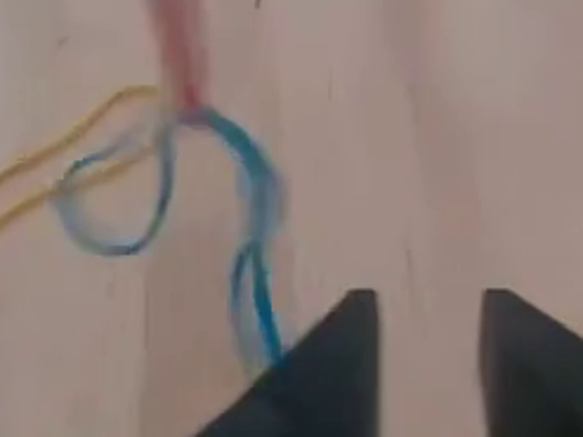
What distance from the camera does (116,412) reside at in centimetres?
22.3

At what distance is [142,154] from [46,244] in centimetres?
4.6

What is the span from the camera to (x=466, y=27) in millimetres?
291

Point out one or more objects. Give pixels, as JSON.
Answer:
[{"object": "blue band", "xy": [260, 194]}]

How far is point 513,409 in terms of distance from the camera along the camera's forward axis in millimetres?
92

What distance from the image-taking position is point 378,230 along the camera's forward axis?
0.241 metres

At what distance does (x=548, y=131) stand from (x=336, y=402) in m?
0.204

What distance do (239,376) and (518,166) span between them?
0.111 meters

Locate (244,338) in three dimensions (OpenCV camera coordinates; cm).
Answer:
(-1.3, 3.5, 22.8)

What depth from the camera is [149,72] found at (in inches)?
12.33

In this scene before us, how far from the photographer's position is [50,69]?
0.328 meters

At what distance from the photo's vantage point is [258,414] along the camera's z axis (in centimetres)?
6.9

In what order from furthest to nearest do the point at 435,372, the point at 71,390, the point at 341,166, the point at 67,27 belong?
the point at 67,27 → the point at 341,166 → the point at 71,390 → the point at 435,372

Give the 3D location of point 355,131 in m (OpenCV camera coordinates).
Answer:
(0.023, -0.031, 0.269)

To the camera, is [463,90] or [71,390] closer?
[71,390]

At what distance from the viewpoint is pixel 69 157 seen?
0.292 m

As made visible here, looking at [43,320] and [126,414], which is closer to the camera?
[126,414]

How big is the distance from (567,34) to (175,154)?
152 millimetres
